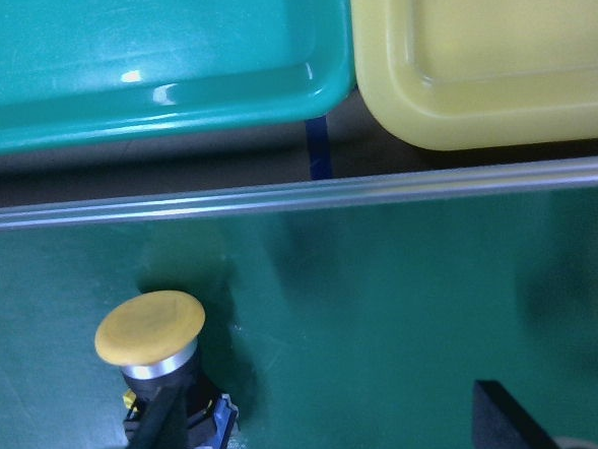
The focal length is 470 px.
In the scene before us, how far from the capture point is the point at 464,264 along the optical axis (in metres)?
0.17

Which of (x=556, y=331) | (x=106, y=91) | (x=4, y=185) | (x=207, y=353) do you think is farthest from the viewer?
(x=4, y=185)

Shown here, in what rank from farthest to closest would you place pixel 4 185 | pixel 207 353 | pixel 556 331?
pixel 4 185
pixel 207 353
pixel 556 331

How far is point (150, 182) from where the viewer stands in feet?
0.79

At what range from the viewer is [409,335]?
0.18m

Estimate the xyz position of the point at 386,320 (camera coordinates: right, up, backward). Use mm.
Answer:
(32, -36, -177)

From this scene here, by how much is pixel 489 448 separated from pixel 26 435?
0.21m

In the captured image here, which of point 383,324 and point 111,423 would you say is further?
point 111,423

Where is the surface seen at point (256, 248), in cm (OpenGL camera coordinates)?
(-1.6, -0.9, -17.2)

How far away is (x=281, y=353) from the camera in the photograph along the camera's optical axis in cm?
18.7

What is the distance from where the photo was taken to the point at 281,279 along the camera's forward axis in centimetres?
17.6

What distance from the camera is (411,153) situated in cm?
22.1

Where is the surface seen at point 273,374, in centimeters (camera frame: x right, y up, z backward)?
(-1.0, -6.1, -19.1)

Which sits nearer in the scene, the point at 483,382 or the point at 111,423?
the point at 483,382

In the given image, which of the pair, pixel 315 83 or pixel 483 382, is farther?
pixel 315 83

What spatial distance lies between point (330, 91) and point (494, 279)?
0.10 m

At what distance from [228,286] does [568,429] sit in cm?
14.3

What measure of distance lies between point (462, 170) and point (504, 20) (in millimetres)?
75

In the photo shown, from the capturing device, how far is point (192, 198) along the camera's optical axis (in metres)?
0.18

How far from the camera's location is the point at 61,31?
216mm

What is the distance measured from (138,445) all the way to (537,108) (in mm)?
175

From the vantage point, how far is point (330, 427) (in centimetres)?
19.7

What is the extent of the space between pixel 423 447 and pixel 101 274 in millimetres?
148
